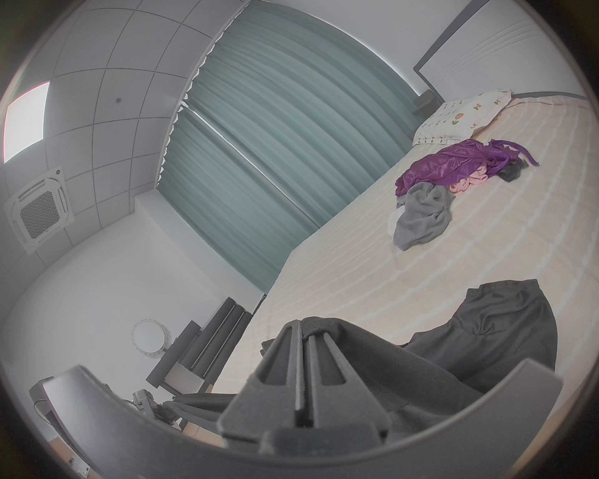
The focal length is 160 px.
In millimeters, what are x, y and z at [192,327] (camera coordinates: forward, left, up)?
(1717, 1393, -1154)

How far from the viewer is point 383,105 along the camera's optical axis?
3.651ft

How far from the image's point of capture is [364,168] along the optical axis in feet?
4.641

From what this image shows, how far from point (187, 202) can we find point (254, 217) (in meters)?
1.293

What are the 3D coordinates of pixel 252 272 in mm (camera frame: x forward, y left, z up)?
(2581, 761, -544)

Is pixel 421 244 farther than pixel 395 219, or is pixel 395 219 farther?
pixel 395 219

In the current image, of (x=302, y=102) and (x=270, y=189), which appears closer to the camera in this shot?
(x=302, y=102)

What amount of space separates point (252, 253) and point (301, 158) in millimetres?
1490

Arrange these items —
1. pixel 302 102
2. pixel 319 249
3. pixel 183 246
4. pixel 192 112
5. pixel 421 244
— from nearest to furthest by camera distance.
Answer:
pixel 421 244
pixel 319 249
pixel 302 102
pixel 192 112
pixel 183 246

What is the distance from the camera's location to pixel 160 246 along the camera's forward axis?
2174mm

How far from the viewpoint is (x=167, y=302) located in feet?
6.144

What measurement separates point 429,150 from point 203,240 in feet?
10.031

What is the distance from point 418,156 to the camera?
78.3 cm

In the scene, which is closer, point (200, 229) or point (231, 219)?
point (231, 219)

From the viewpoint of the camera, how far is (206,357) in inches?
63.31

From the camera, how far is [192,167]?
1.913 metres

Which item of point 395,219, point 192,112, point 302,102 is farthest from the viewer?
point 192,112

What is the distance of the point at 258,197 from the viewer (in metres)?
1.881

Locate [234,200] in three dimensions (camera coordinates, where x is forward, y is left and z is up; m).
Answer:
(1.989, 0.846, 0.512)

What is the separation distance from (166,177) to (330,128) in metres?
2.671

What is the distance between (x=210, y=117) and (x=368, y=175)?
1955 mm

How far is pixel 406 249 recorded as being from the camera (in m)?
0.413

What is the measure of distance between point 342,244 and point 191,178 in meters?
2.333
